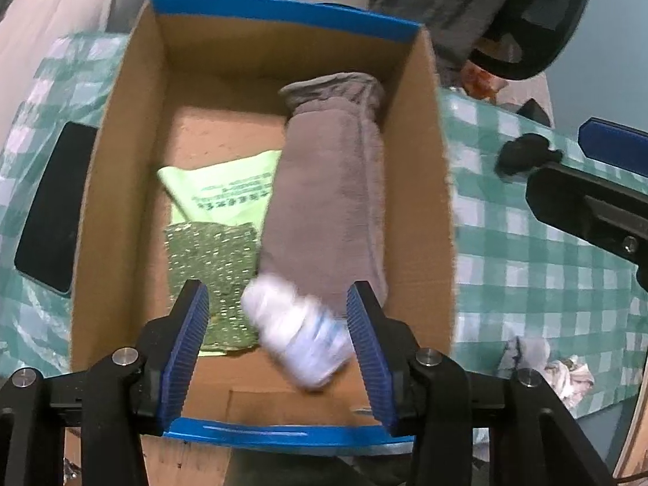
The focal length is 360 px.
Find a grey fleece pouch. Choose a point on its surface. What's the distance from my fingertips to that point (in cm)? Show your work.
Where the fingertips would meet: pixel (274, 288), depth: about 13.1 cm
Grey fleece pouch: pixel (327, 200), depth: about 26.6 cm
Forward = object depth - fingertip depth = 26.6 - 13.1 = 13.5 cm
Right of the fingertips: about 3.9 cm
Down from the fingertips: about -3.2 cm
Total distance = sqrt(forward^2 + right^2 + down^2) = sqrt(13.5^2 + 3.9^2 + (-3.2)^2) = 14.4 cm
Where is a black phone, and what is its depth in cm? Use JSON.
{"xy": [54, 206], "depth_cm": 28.9}
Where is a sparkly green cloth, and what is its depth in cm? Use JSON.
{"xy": [214, 264], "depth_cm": 27.6}
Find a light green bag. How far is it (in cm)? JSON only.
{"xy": [225, 191], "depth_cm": 31.1}
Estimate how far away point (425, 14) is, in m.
0.557
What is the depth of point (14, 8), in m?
0.640
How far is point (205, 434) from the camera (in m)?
0.163
